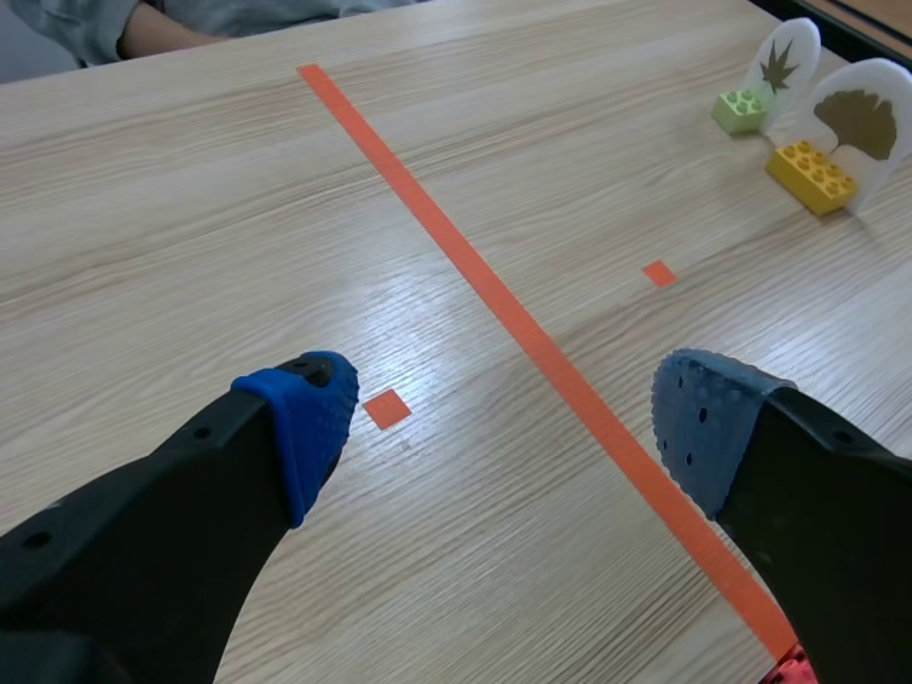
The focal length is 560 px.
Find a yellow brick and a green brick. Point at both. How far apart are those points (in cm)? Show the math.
Yellow brick: at (811, 174), depth: about 42.4 cm
Green brick: at (740, 109), depth: about 45.4 cm
Gap across the image: about 7.5 cm
Depth gap = 45.4 - 42.4 = 3.0 cm
Distance = sqrt(gap across the image^2 + depth gap^2) = sqrt(7.5^2 + 3.0^2) = 8.1 cm
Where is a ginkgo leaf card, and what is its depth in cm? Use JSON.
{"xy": [865, 127], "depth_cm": 39.6}
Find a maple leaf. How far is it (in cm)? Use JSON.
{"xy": [778, 67], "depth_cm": 43.8}
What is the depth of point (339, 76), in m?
0.45
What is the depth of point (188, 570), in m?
0.08
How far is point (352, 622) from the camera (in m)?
0.25
